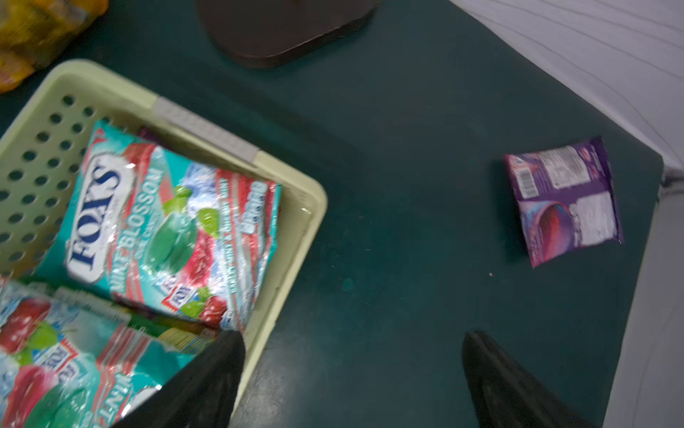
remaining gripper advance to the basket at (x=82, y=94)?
13.4 cm
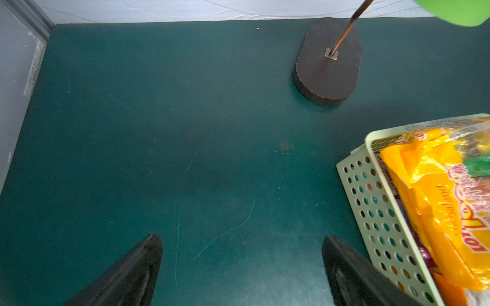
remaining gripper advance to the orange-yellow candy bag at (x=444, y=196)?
6.3 cm
